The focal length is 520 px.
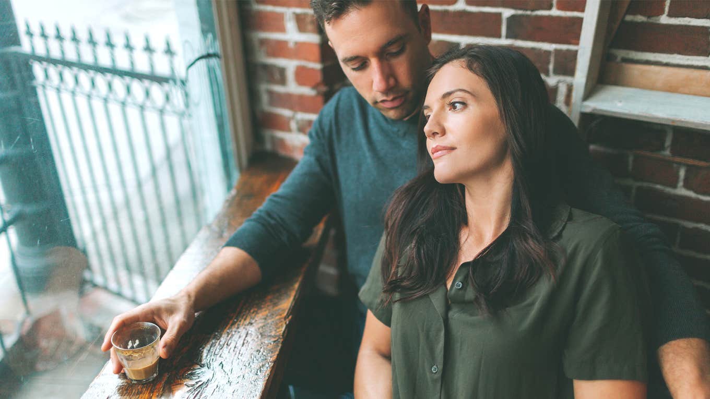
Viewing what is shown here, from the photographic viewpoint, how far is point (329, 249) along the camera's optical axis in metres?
2.04

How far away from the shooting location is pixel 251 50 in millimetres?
1849

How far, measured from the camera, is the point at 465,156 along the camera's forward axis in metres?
1.04

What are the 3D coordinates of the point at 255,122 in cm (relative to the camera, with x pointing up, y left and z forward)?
(29, 38, 199)

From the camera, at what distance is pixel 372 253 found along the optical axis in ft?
5.21

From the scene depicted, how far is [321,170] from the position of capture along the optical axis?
5.24 feet

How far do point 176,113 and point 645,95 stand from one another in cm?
141

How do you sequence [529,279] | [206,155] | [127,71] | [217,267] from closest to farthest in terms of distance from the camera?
[529,279] → [217,267] → [127,71] → [206,155]

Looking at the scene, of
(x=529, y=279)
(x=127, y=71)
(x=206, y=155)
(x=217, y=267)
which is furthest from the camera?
(x=206, y=155)

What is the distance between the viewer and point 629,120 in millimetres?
1404

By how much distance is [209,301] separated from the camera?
4.09 feet

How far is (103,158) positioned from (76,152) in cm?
22

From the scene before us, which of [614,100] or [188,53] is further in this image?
[188,53]

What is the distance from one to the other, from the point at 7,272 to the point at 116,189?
683 millimetres

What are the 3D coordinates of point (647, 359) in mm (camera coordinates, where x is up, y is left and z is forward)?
(-314, -573, 1022)

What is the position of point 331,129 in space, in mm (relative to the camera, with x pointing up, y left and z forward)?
(214, 71, 1597)

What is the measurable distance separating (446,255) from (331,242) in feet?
2.98

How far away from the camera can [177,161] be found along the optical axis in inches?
87.0

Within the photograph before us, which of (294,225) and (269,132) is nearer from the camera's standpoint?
(294,225)

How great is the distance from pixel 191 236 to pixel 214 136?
402 millimetres

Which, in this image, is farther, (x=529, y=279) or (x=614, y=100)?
(x=614, y=100)

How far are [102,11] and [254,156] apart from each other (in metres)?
0.76

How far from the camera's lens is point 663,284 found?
1.08 metres
